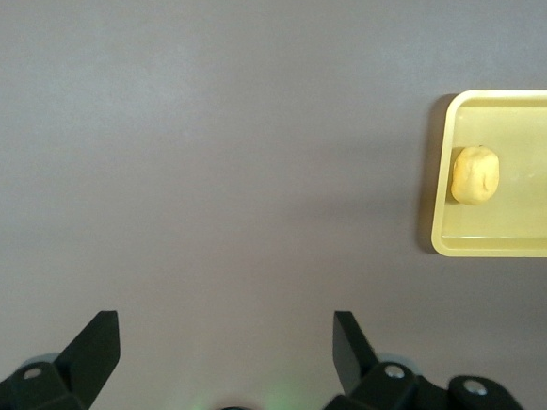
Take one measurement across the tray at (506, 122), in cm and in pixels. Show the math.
Physical span ~ 25.8 cm
Edges: (489, 90), (489, 255)
Span in pixels = 255 - 90 = 165 px
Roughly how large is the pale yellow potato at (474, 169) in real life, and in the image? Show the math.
Physical span ~ 8.8 cm
Edges: (474, 147), (474, 205)
Span in pixels = 205 - 147 = 58 px
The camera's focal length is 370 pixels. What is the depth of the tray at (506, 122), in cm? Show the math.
Depth = focal length * physical span / span in pixels = 370 * 25.8 / 165 = 57.9 cm
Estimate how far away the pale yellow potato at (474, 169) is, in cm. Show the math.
Depth = focal length * physical span / span in pixels = 370 * 8.8 / 58 = 56.1 cm
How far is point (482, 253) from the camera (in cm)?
58.5
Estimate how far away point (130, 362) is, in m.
0.674
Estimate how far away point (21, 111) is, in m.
0.583
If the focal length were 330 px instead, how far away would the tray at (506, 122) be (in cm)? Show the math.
Depth = focal length * physical span / span in pixels = 330 * 25.8 / 165 = 51.6 cm
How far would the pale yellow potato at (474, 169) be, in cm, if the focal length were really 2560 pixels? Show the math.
Depth = focal length * physical span / span in pixels = 2560 * 8.8 / 58 = 388.4 cm
